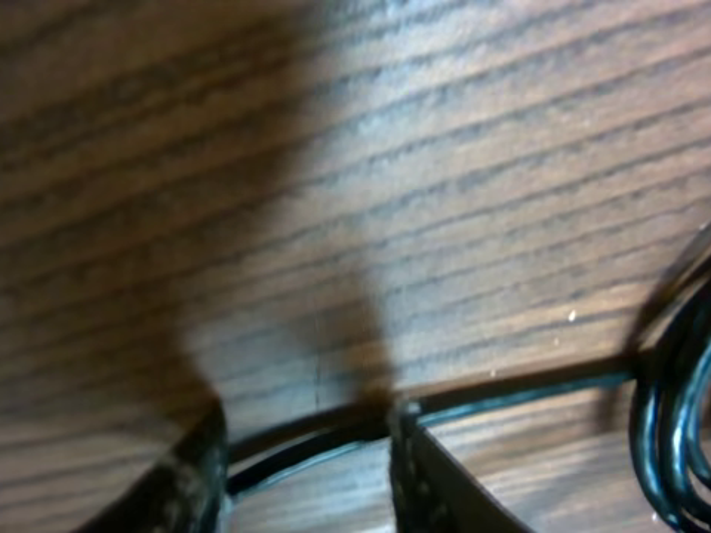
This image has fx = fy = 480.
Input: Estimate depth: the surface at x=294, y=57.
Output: Somewhere near 2.6 in.
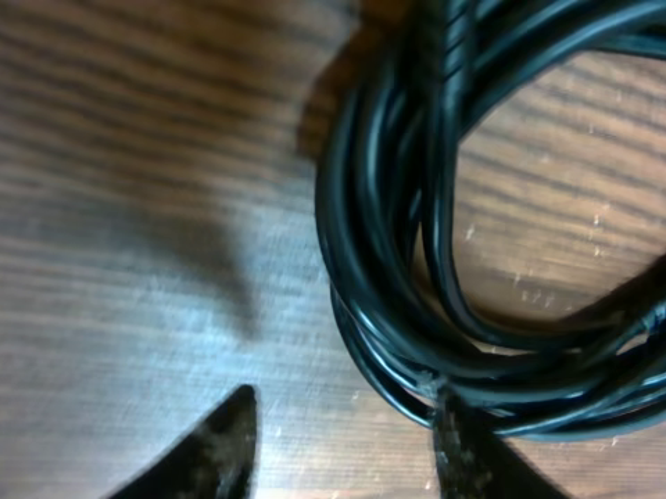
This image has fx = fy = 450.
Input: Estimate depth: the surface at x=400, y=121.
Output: Somewhere near 3.1 in.
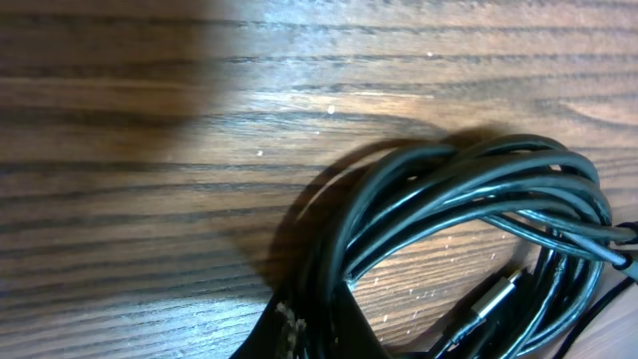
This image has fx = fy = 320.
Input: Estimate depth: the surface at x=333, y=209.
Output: Somewhere near 3.6 in.
